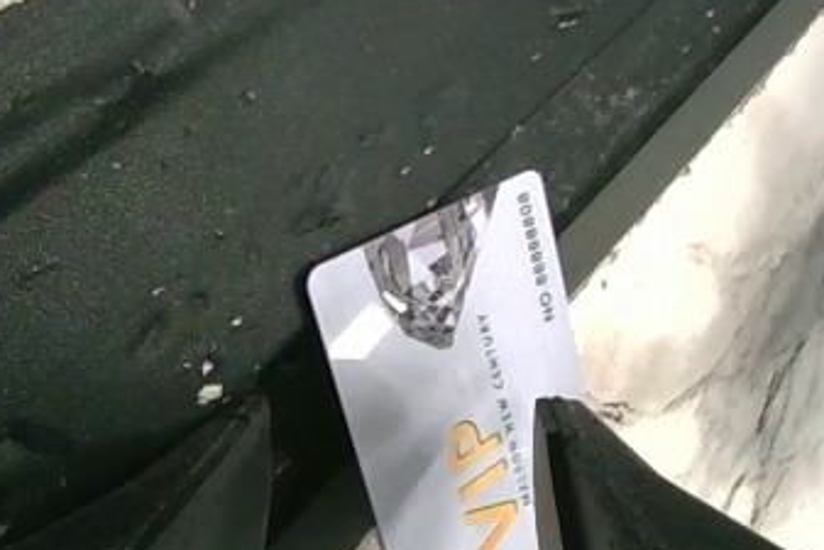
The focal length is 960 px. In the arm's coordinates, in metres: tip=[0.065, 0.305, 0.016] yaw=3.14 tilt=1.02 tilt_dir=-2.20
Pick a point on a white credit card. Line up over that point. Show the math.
White credit card: pixel (446, 328)
Going straight down, the gripper lands at: (380, 417)
Error right in the image ≈ 0.014 m
Error up in the image ≈ 0.013 m
Image right, in the arm's axes = (cos(yaw), sin(yaw)) = (cos(3.14), sin(3.14)) = (-1.000, 0.002)
Image up, in the arm's axes = (-sin(yaw), cos(yaw)) = (-0.002, -1.000)
Move = error right * image right + error up * image up = 0.014 * (-1.000, 0.002) + 0.013 * (-0.002, -1.000) = (-0.014, -0.013) m
Goal = tip + move = (0.065, 0.305) + (-0.014, -0.013) = (0.051, 0.292) m
Distance to move = sqrt((-0.014)^2 + (-0.013)^2) = 0.019 m
Lined up already (within 0.02 m)? 0.019 < 0.02, so yes
